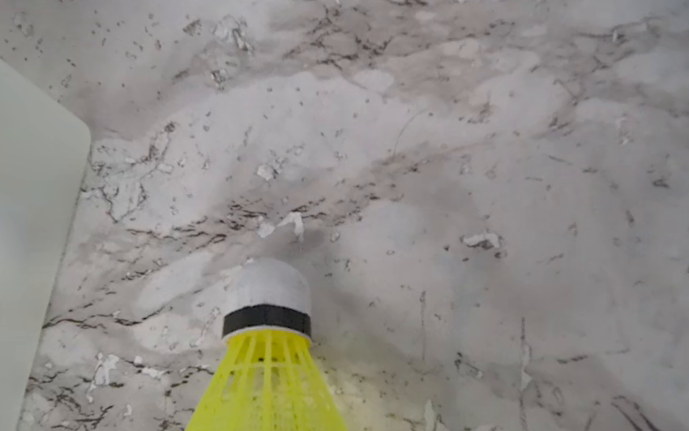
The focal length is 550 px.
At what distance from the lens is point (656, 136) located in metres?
0.168

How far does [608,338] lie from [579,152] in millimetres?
53

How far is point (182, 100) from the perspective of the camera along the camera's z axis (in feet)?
0.656

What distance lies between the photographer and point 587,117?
0.173 metres

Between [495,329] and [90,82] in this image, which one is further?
[90,82]

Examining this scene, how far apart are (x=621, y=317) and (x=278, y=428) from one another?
10.2 cm

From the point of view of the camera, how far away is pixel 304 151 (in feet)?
0.611

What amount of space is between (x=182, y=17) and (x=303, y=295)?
0.367 feet

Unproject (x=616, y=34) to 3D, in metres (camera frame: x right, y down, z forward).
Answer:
(0.085, -0.051, 0.179)

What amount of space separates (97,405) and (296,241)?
3.30 inches

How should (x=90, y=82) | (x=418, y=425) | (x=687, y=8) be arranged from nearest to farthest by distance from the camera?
(x=418, y=425) < (x=687, y=8) < (x=90, y=82)

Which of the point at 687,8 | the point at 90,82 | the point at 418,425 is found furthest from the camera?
the point at 90,82

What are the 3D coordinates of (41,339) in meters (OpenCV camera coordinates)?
(-0.105, 0.041, 0.185)

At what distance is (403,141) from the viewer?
0.595 feet

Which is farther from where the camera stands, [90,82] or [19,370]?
[90,82]

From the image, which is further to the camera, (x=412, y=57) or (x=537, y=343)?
(x=412, y=57)

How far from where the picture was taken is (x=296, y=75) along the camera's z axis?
0.195m

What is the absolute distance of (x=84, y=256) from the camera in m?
0.190

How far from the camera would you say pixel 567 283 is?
160 millimetres

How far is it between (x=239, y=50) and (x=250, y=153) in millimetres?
36

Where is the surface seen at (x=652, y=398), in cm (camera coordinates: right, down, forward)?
(8.6, 4.8, 14.8)

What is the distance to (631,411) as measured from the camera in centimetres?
14.8

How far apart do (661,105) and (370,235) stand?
0.095m
